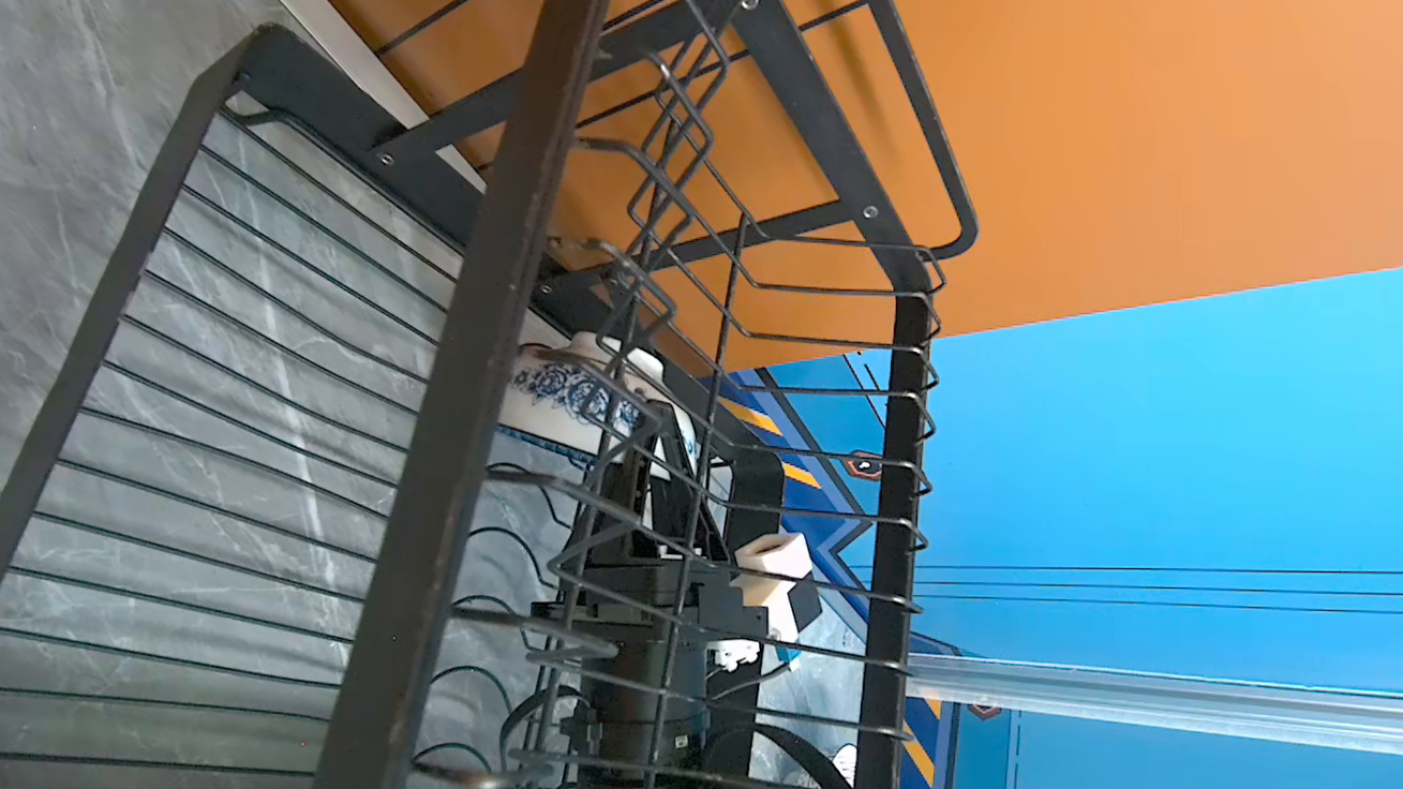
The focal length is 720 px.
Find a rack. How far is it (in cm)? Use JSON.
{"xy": [281, 578], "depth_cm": 32.4}
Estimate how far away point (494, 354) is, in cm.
14.3
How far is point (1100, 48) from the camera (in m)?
0.301
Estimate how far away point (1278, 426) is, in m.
0.459
